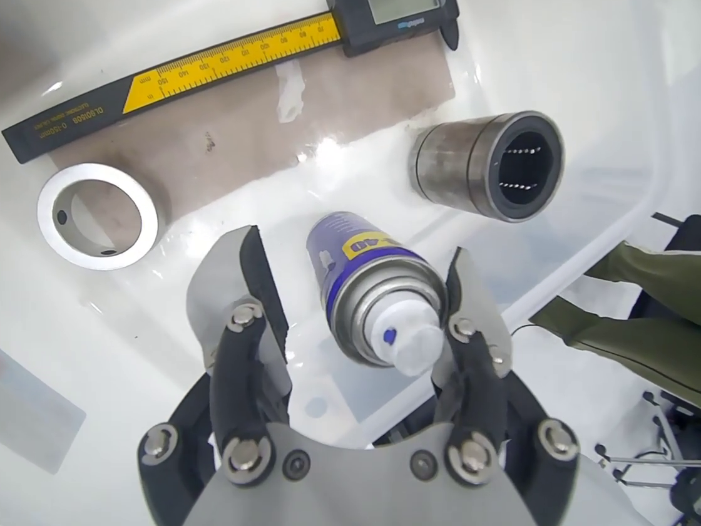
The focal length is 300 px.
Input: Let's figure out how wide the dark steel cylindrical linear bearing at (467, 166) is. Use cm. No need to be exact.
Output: 5 centimetres.
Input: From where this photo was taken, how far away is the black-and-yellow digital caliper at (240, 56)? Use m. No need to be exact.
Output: 0.14 metres.
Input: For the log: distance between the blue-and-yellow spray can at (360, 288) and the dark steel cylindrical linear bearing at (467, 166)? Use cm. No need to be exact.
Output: 8 centimetres.
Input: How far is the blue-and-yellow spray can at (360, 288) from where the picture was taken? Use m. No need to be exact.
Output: 0.10 metres.
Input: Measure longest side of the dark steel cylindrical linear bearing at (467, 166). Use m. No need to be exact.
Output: 0.08 metres.
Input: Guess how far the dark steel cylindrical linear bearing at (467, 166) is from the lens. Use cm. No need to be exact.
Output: 14 centimetres.
